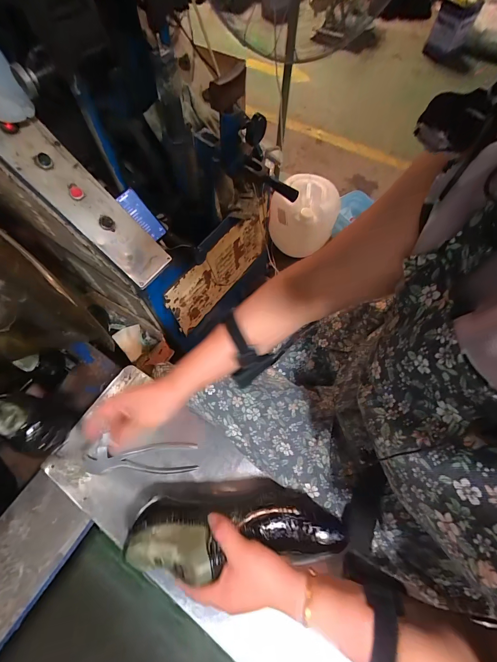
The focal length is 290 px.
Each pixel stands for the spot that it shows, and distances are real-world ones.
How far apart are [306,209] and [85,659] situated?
1536mm

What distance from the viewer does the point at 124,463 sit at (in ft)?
1.59

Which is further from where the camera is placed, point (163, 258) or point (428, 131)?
point (163, 258)

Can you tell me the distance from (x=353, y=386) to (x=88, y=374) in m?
0.56

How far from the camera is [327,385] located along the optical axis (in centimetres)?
53.3

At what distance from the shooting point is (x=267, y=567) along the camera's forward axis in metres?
0.33

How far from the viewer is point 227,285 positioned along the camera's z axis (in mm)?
1228

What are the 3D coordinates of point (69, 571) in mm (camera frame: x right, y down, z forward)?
(-275, 370, 442)

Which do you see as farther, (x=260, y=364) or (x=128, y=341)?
(x=128, y=341)

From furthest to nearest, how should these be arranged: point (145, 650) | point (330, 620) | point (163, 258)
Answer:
1. point (163, 258)
2. point (145, 650)
3. point (330, 620)

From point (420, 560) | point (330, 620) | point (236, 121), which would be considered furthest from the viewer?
point (236, 121)

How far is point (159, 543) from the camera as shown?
1.183 ft

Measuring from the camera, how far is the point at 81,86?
0.59m

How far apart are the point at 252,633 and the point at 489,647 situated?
28.8cm

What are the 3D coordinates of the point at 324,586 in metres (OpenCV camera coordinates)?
(0.083, 0.280, 0.315)

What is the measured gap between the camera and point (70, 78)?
0.56 m

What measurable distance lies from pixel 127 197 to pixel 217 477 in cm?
76.3

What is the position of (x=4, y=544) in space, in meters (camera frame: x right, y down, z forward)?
(-0.384, 0.336, 0.453)

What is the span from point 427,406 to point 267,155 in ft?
3.18

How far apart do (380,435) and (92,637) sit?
0.51 meters

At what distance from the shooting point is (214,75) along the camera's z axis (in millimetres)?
829

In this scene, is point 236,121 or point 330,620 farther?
point 236,121

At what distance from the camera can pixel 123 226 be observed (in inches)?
30.21
